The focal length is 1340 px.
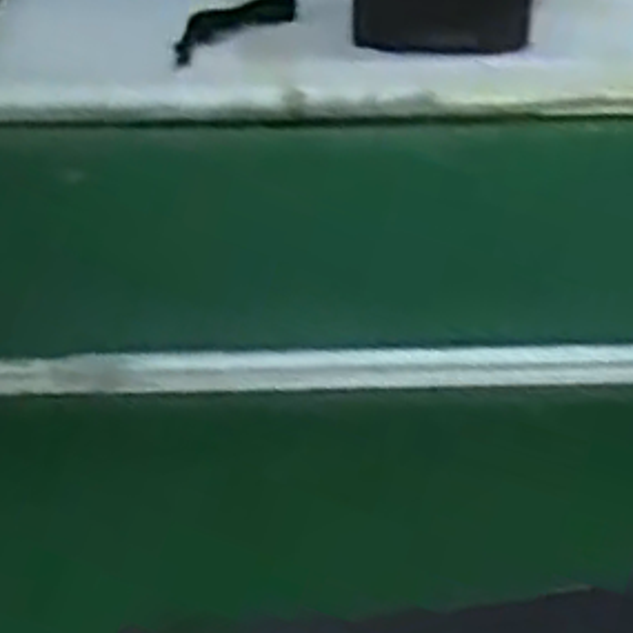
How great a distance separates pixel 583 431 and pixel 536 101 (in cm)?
52.1

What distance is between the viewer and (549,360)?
94.1 centimetres

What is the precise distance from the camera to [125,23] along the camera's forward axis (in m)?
1.473

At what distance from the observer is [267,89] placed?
132.7 cm

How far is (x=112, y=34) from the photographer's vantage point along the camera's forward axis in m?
1.450

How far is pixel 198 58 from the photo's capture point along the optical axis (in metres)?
1.398

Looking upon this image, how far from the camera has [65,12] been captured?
1508mm

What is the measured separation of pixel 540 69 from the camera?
137.8cm

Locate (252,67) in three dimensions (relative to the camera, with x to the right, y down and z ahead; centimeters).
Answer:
(-6.7, -25.7, 137.5)

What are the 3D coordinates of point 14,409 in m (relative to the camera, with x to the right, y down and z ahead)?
(-0.206, 0.063, 0.913)

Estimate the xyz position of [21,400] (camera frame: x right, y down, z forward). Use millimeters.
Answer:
(-201, 57, 913)

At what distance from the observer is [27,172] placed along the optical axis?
47.34 inches

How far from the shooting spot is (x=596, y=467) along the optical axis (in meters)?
0.888
